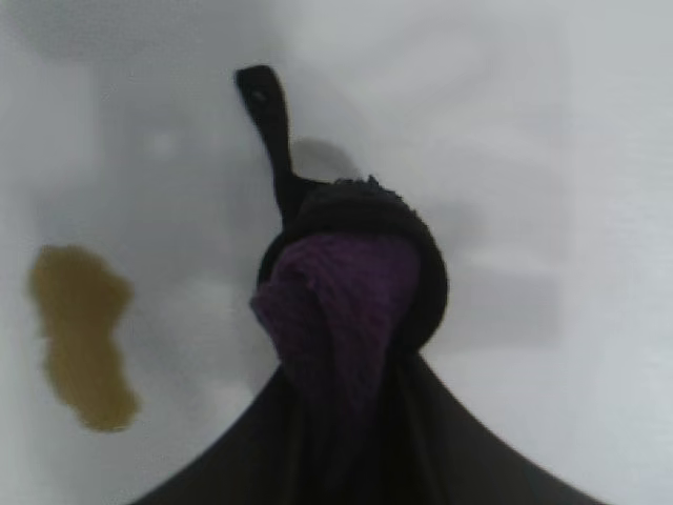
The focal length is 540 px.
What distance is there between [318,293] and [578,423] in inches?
4.29

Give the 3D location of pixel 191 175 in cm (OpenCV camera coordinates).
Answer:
(-5.0, -2.2, 18.1)

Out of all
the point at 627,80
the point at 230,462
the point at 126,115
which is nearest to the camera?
the point at 230,462

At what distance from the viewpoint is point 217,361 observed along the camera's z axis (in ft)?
0.618

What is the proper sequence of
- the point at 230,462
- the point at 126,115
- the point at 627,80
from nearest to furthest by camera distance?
the point at 230,462, the point at 627,80, the point at 126,115

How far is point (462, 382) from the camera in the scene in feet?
0.565

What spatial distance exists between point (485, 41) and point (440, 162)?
0.037 metres

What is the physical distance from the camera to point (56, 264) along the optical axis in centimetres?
19.5

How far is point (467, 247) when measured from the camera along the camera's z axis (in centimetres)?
16.7

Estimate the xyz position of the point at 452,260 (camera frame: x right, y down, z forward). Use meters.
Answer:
(0.035, 0.006, 0.168)

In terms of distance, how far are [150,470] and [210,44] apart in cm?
15.2

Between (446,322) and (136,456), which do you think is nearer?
(446,322)

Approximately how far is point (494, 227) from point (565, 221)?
0.020 meters

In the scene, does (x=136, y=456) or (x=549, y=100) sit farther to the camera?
(x=136, y=456)

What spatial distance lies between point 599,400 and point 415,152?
0.307ft

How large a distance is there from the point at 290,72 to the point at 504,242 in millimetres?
85

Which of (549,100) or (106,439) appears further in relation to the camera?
(106,439)

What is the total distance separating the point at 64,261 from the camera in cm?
19.4

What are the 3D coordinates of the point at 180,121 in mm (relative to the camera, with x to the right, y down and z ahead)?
(-53, -40, 179)

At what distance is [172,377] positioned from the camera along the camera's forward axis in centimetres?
19.2

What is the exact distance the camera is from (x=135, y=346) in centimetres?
19.4

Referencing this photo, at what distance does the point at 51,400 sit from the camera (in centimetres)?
20.4

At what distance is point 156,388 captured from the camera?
19.4 cm
